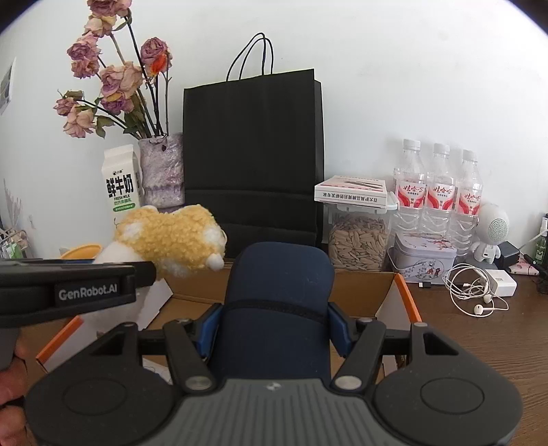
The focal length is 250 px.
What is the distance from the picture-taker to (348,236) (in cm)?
39.7

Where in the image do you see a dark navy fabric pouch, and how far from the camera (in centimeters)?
[281, 285], 12.8 centimeters

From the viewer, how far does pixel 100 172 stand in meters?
0.653

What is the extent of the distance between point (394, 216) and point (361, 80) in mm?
266

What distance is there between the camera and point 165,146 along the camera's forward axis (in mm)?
423

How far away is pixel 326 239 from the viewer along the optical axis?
0.447m

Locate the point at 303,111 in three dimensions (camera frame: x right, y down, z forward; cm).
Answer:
(4.3, -20.3, 34.1)

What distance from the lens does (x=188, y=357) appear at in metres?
0.067

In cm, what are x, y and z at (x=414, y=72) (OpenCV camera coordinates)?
(26.6, -33.1, 34.3)

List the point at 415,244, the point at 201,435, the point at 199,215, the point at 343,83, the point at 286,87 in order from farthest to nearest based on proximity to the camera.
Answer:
the point at 343,83 → the point at 415,244 → the point at 286,87 → the point at 199,215 → the point at 201,435

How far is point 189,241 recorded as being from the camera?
0.592 feet

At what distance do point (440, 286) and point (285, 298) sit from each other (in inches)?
14.17

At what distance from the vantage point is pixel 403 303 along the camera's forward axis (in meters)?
0.233

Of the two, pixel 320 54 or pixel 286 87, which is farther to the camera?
pixel 320 54

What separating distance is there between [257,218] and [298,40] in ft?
1.216

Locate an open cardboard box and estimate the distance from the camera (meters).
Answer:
(363, 295), 0.291 meters

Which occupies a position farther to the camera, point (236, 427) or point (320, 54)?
point (320, 54)

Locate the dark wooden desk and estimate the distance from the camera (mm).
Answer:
(480, 343), 231 mm

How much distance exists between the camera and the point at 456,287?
13.30 inches

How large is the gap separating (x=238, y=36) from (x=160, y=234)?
490 millimetres
